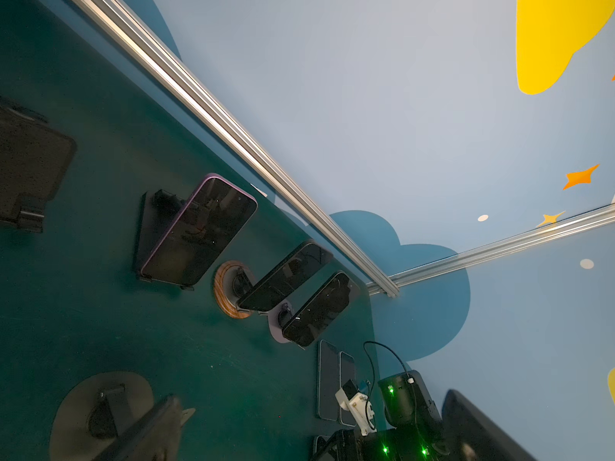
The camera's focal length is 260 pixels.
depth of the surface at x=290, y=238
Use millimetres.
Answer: It's about 618 millimetres away.
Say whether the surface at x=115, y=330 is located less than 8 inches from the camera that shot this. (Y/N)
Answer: N
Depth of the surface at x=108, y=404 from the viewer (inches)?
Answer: Somewhere near 9.1 inches.
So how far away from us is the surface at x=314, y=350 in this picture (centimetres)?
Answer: Its depth is about 53.8 centimetres.
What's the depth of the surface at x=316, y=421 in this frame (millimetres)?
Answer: 468 millimetres or so.
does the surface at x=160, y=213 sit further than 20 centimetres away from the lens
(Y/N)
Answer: Y
